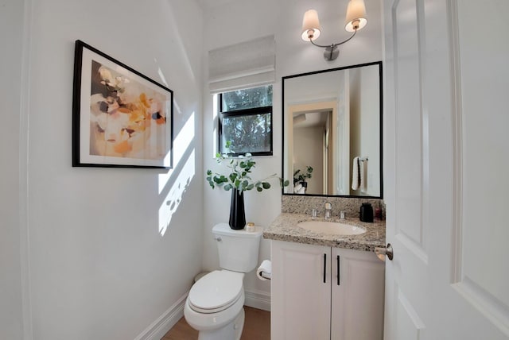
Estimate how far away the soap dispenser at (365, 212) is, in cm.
130.8
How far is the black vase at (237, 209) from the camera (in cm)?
165.5
